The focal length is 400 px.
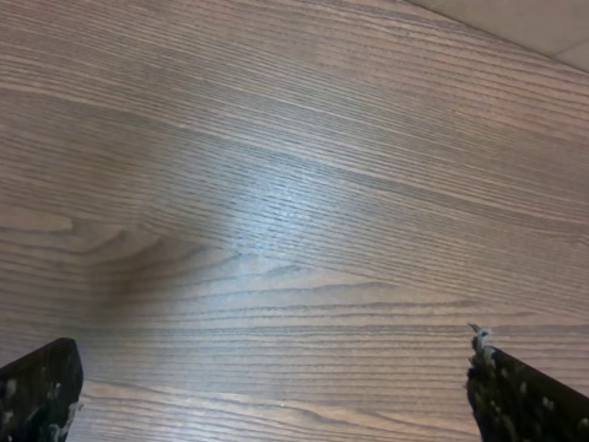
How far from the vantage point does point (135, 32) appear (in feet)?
1.018

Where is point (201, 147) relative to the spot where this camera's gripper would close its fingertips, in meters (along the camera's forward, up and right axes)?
(0.232, 0.094, -0.073)

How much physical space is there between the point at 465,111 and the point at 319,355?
0.272 m

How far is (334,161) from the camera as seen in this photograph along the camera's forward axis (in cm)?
35.9

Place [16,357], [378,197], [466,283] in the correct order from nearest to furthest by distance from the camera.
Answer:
[16,357], [378,197], [466,283]

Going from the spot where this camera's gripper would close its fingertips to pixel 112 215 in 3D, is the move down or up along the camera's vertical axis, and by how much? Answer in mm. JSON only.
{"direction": "up", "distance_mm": 38}

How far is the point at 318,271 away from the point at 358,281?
0.134ft

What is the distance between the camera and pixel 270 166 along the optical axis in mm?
343

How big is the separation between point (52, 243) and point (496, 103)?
0.423 m

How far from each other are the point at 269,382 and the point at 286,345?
0.036m

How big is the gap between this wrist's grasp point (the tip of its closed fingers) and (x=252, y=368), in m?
0.270

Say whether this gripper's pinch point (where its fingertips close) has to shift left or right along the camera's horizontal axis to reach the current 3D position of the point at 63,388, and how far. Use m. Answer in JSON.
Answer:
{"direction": "left", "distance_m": 0.047}

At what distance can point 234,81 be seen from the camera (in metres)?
0.332

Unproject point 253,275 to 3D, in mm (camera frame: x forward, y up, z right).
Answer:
(343, -47, -36)

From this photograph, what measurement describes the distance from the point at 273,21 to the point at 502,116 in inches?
9.64

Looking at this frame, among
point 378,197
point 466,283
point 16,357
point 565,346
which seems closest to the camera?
point 16,357

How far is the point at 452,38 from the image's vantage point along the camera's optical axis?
386 millimetres

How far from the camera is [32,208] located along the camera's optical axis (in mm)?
294

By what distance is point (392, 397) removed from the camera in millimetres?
384

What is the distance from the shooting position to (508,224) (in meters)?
0.412

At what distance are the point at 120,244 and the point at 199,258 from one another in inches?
2.48

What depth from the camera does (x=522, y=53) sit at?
0.407m

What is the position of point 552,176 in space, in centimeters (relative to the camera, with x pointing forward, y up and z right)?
(42.4, 4.7, 27.1)

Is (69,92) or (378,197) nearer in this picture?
(69,92)

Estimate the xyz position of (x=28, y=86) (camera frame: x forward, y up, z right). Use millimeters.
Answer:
(291, 101, -200)

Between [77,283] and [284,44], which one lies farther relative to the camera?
[284,44]

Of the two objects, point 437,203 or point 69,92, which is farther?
point 437,203
